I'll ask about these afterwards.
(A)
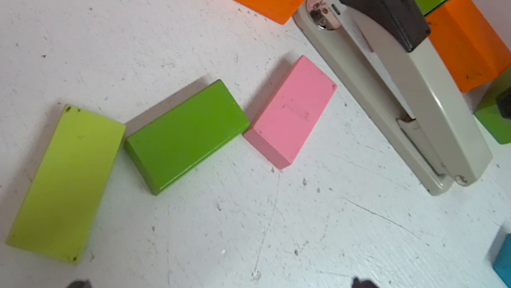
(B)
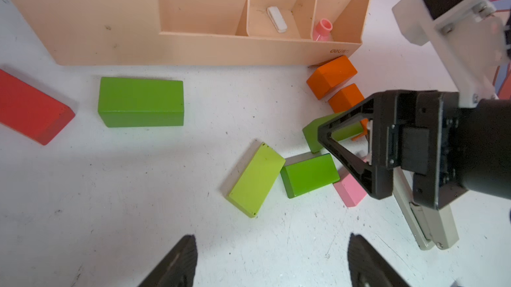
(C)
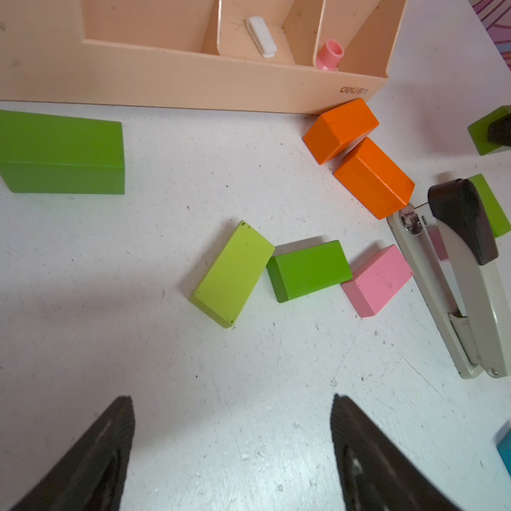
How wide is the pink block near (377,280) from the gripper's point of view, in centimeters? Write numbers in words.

Three centimetres

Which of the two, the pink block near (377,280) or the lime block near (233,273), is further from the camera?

The pink block

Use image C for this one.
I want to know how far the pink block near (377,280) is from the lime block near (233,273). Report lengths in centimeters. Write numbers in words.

Twelve centimetres

